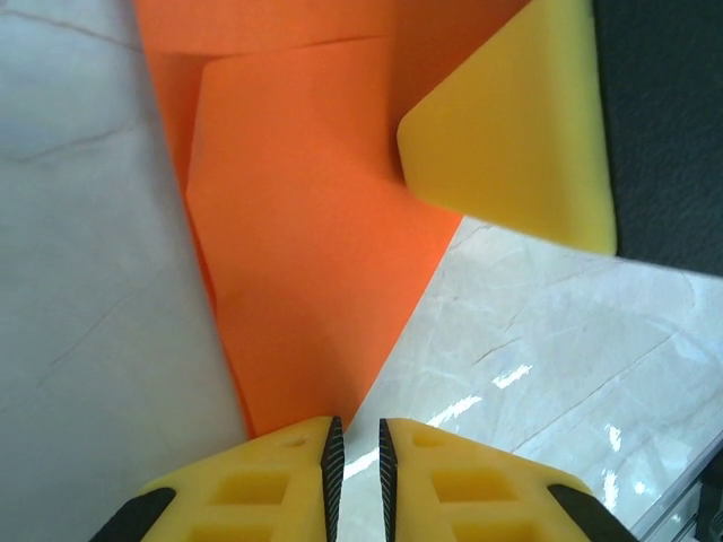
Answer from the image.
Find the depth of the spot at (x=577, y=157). 55 millimeters
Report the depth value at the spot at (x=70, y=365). 64 millimeters
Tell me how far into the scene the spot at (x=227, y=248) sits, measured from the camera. 73 millimeters
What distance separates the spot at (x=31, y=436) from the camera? 64 millimeters
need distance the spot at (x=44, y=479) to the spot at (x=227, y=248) 44 millimeters
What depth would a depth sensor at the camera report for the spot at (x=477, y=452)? 72 millimeters
